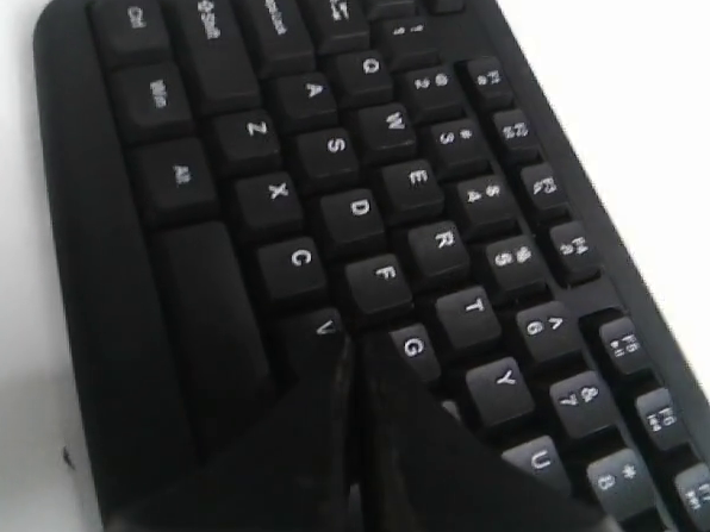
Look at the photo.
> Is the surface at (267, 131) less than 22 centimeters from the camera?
yep
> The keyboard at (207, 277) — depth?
roughly 13.6 centimeters
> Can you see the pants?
nope
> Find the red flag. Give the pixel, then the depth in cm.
I'd need a view that shows the red flag, and this one doesn't.
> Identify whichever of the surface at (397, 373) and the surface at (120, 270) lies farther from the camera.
the surface at (120, 270)
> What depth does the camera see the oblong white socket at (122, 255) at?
The camera can't see the oblong white socket from here.
